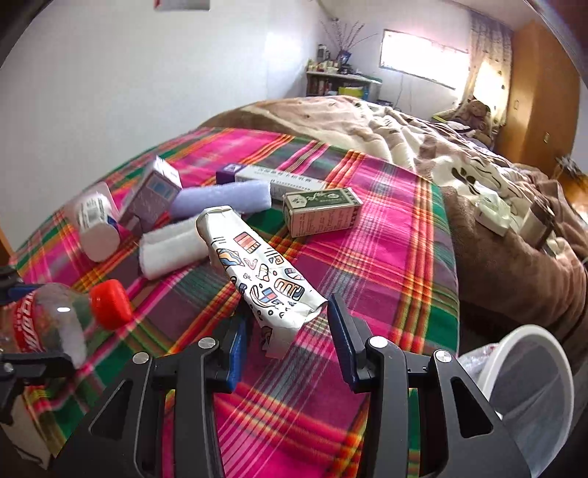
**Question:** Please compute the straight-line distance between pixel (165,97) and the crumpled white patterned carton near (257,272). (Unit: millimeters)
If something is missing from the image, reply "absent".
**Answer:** 1378

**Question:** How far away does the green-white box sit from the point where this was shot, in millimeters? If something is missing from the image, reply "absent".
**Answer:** 197

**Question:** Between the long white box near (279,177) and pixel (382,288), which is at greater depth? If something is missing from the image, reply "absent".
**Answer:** long white box near (279,177)

